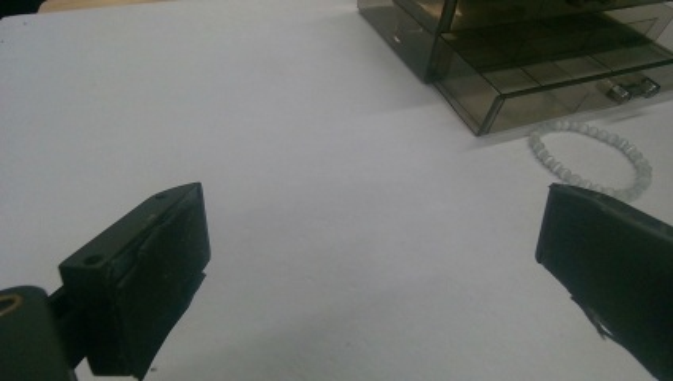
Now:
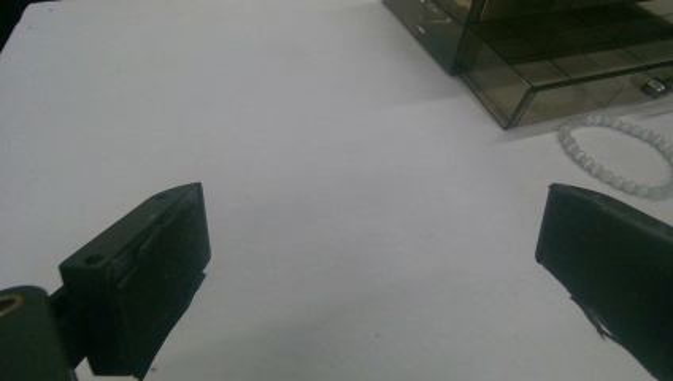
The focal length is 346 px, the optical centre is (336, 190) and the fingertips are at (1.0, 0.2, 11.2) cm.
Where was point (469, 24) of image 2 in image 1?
[439, 34]
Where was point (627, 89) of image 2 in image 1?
[593, 95]
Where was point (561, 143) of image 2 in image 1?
[531, 148]
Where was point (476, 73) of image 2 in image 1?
[449, 81]
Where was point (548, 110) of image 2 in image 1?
[518, 116]
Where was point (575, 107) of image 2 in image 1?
[544, 112]
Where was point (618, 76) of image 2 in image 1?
[585, 83]
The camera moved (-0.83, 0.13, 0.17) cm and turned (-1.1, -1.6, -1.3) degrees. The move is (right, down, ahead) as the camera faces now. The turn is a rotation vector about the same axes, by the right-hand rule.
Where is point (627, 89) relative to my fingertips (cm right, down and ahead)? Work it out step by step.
Match in image 1: (593, 95)
Lens distortion: small
With the camera's turn undone = (593, 95) rotated by (1.1, 1.6, 1.3) degrees = (612, 92)
Shift in x = 612 − 627 = -15 px
Pixels from centre = 612 − 336 = 276 px
Depth = (focal length × move right − pixels from centre × move ahead) / shift = (346 × (-0.83) − 276 × 0.17) / (-15) = (-287.18 − 46.92) / (-15) = -334.1 / (-15) = 22.3 cm
Right of the camera ≈ 19.0 cm
Down from the camera ≈ -6.6 cm
From the fingertips = (right, down, depth) − fingertips = (19.0, -6.6, 22.3) − (1.0, 0.2, 11.2) = (18.0, -6.8, 11.1) cm
Between the fingers? no
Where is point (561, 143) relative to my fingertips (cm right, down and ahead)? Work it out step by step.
Match in image 1: (531, 148)
Lens distortion: small
With the camera's turn undone = (531, 148) rotated by (1.1, 1.6, 1.3) degrees = (545, 145)
Shift in x = 545 − 561 = -16 px
Pixels from centre = 545 − 336 = 209 px
Depth = (focal length × move right − pixels from centre × move ahead) / shift = (346 × (-0.83) − 209 × 0.17) / (-16) = (-287.18 − 35.53) / (-16) = -322.71 / (-16) = 20.2 cm
Right of the camera = (x − centre x) × depth / focal length = (561 − 336) × 20.2 / 346 = 13.1 cm
Down from the camera = (y − centre y) × depth / focal length = (143 − 190) × 20.2 / 346 = -2.7 cm
From the fingertips = (right, down, depth) − fingertips = (13.1, -2.7, 20.2) − (1.0, 0.2, 11.2) = (12.1, -2.9, 9.0) cm
Between the fingers? no
